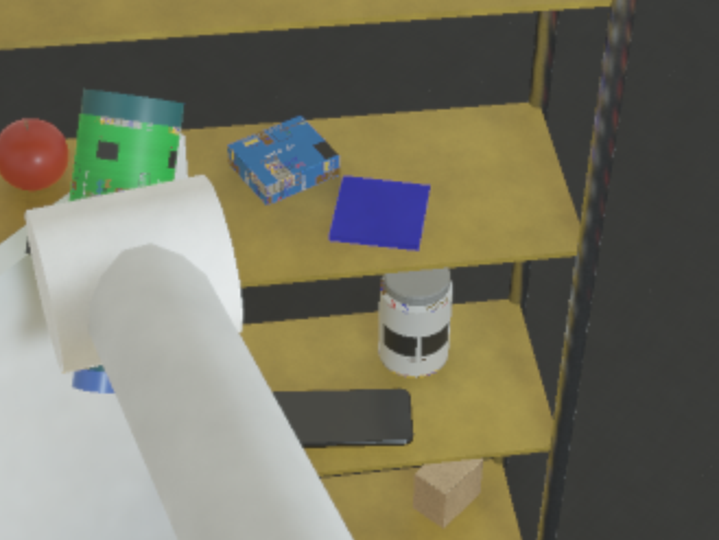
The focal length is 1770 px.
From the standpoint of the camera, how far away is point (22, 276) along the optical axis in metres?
1.14

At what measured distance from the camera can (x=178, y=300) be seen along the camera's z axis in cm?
80.6

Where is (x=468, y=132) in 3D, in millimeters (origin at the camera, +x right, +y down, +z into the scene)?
(112, -141, 1809)

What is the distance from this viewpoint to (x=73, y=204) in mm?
869

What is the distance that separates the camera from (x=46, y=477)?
1.27m

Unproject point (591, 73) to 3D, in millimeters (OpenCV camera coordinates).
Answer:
(372, -316, 2835)

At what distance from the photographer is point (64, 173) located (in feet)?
5.76

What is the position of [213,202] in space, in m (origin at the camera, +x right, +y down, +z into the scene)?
(-0.071, -0.033, 0.864)

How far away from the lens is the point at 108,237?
847 mm

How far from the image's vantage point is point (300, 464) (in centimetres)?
71.6

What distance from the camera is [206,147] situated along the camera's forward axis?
178.7 cm

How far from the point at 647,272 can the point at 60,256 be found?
69.40 inches

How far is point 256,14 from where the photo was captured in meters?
1.46
